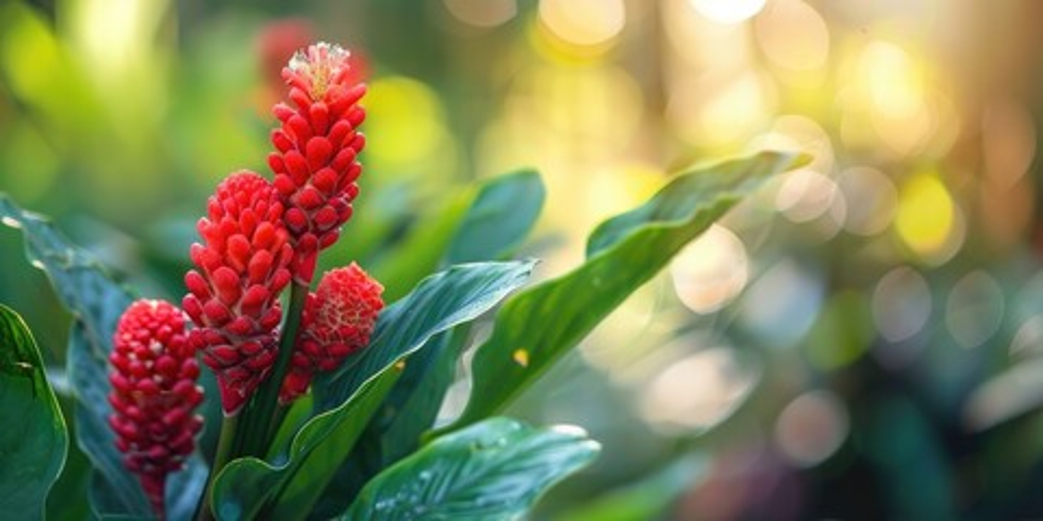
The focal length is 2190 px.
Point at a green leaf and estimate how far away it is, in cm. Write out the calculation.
Position in the image: (605, 278)
Opposite edges: (453, 426), (774, 153)
Span in pixels = √((774 − 453)² + (426 − 153)²) = 421 px
True span ≈ 21.7 cm
Distance from the camera = focal length × true span ÷ span in pixels = 2190 × 21.7 ÷ 421 = 112.9 cm
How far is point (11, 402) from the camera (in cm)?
99.0
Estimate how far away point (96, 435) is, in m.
1.14
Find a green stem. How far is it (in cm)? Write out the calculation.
Position in the image: (274, 380)
Opposite edges: (253, 454), (303, 285)
Span in pixels = √((303 − 253)² + (454 − 285)²) = 176 px
True span ≈ 8.3 cm
Distance from the camera = focal length × true span ÷ span in pixels = 2190 × 8.3 ÷ 176 = 103.3 cm
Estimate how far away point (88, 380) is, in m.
1.16
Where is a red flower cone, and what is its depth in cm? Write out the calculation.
Position in the image: (240, 285)
Opposite edges: (231, 413), (246, 172)
Span in pixels = √((246 − 231)² + (413 − 172)²) = 241 px
True span ≈ 10.8 cm
Distance from the camera = focal length × true span ÷ span in pixels = 2190 × 10.8 ÷ 241 = 98.1 cm
